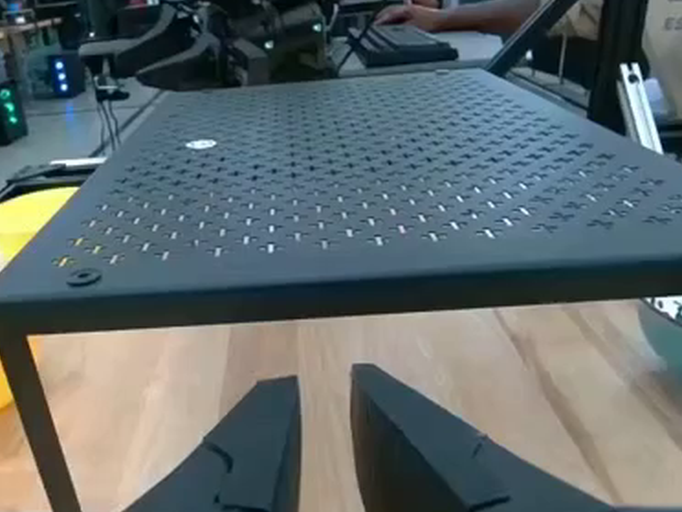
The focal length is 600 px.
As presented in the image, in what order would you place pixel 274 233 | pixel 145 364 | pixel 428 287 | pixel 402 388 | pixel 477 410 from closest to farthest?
pixel 402 388, pixel 428 287, pixel 274 233, pixel 477 410, pixel 145 364

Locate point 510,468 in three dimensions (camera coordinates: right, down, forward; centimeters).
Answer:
(1.9, 2.4, 6.8)

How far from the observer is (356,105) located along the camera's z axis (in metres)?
0.351

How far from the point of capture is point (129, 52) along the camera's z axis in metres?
0.552

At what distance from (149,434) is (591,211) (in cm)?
25.7

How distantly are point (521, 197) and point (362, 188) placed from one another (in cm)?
5.6

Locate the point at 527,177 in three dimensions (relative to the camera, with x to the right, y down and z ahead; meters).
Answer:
(0.066, -0.028, 0.227)

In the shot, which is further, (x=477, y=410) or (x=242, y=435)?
(x=477, y=410)

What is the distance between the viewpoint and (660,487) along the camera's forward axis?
29.4 cm

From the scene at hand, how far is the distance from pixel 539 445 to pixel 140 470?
211 millimetres

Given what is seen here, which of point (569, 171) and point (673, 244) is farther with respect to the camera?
point (569, 171)

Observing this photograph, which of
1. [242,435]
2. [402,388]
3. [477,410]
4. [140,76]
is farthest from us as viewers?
[140,76]

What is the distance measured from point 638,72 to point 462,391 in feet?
1.746

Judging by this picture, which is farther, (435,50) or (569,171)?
(435,50)

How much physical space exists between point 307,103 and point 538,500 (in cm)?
33.0

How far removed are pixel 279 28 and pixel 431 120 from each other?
1.073ft

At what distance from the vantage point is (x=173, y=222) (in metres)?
0.203

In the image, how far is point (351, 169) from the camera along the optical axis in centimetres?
24.6

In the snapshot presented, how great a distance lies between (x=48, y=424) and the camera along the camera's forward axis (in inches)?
7.18

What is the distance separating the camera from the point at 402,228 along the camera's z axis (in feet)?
0.629

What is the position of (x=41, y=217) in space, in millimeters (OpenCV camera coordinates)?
(-294, -38, 552)

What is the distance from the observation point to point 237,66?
52.8 centimetres

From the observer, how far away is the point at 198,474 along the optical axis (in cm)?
6.4
